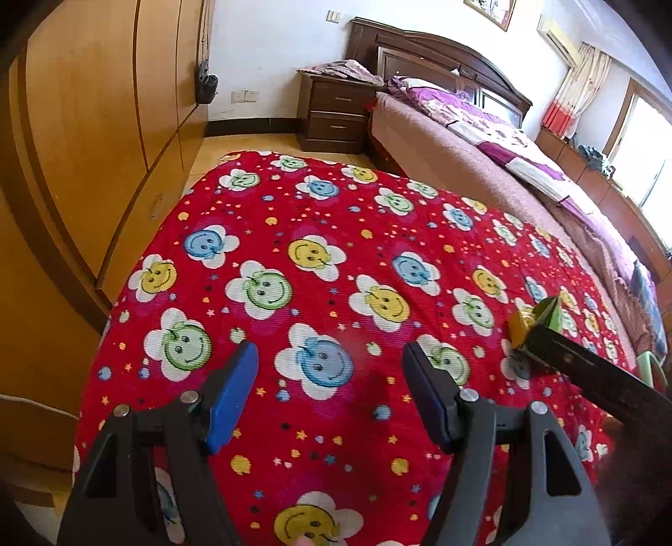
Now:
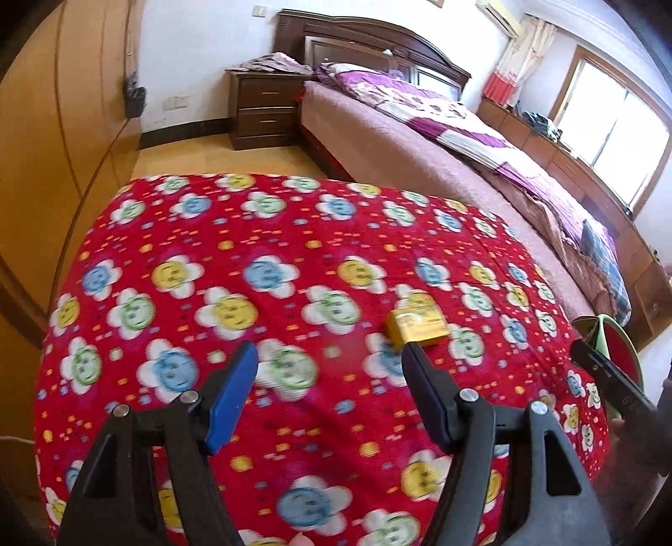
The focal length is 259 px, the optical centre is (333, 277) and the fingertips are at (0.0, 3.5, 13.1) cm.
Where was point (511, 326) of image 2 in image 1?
[589, 348]
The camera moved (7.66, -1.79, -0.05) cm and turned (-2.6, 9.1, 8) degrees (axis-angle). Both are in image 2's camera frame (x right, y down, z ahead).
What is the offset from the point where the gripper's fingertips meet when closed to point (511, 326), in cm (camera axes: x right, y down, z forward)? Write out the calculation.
Match in image 1: (589, 348)
Lens distortion: too large to triangulate
Depth ≈ 21.0 cm
Right of the camera ≈ 17.8 cm
Down from the camera ≈ 4.9 cm
From the fingertips = (right, down, depth) − fingertips = (17.8, 4.9, 21.0) − (0.0, 3.5, 13.1) = (17.8, 1.4, 7.9) cm
Is that point where the fingertips would close? no
